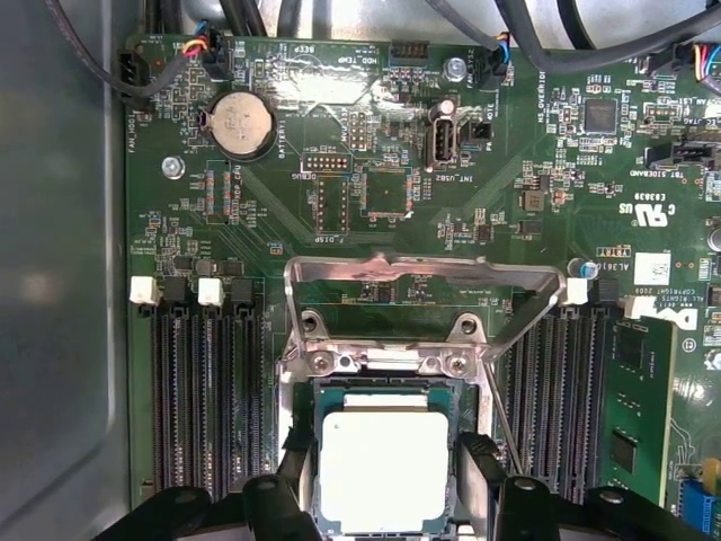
[INFO] distance camera to the point at (103, 346) (centimeters): 14.5
[INFO] depth reading for the metal-framed socket at (389, 364) (centimeters): 15.2
[INFO] the point at (232, 60) depth from viewpoint (centimeters): 15.0
[INFO] the small silver-topped square cpu at (382, 473) depth (from camera) (centimeters): 14.9
[INFO] the point at (471, 216) depth (from camera) (centimeters): 15.7
[INFO] d(the small silver-topped square cpu at (382, 473), the metal-framed socket at (389, 364)) (centimeters): 3.7
[INFO] camera-nearest of the point at (585, 299) and the point at (352, 25): point at (585, 299)
